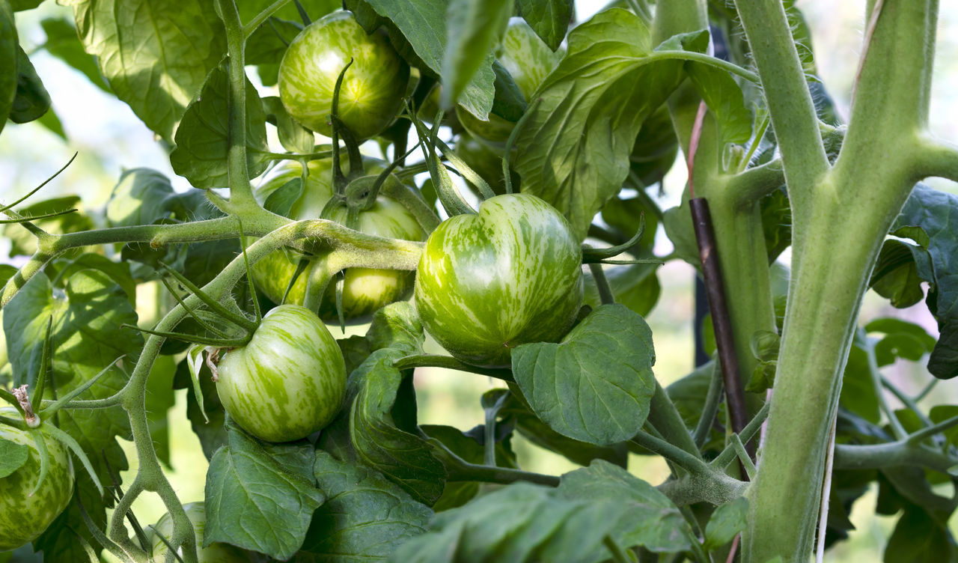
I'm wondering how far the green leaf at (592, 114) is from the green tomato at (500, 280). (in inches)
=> About 5.1 in
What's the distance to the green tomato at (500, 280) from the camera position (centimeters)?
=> About 37.9 cm
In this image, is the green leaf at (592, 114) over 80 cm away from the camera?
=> No
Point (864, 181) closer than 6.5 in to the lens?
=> No
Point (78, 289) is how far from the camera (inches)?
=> About 20.0 in
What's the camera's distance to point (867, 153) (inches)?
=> About 14.5 in
